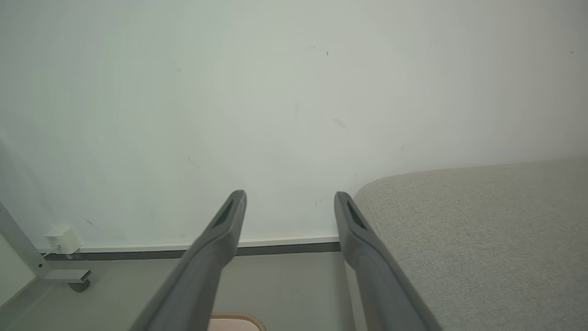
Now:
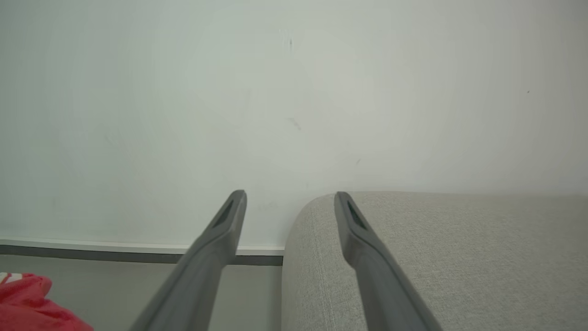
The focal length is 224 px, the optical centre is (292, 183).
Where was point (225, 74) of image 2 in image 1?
[276, 91]
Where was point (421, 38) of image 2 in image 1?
[449, 22]
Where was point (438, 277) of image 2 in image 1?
[485, 234]
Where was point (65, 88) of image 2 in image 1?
[156, 124]
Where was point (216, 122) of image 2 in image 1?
[272, 132]
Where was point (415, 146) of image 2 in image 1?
[458, 124]
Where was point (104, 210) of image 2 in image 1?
[191, 216]
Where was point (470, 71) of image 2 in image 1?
[504, 42]
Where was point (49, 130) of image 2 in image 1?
[147, 158]
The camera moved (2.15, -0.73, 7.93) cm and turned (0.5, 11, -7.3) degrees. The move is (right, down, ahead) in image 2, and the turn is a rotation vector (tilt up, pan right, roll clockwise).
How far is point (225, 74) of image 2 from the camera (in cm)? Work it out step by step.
Same point in image 1: (276, 91)
Lens distortion: small
With the camera's turn undone = (276, 91) rotated by (-0.5, -11, 7.3) degrees = (244, 87)
Disparity in x = 244 − 225 = 19 px
Pixels from centre = 244 − 292 = -48 px
Depth = (focal length × move right − pixels from centre × move ahead) / disparity = (224 × 2.15 − (-48) × 7.93) / 19 = (481.6 − (-380.64)) / 19 = 862.24 / 19 = 45.4 cm
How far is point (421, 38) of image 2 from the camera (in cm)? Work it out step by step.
Same point in image 1: (449, 22)
Lens distortion: too large to triangulate
Estimated depth ≈ 43.0 cm
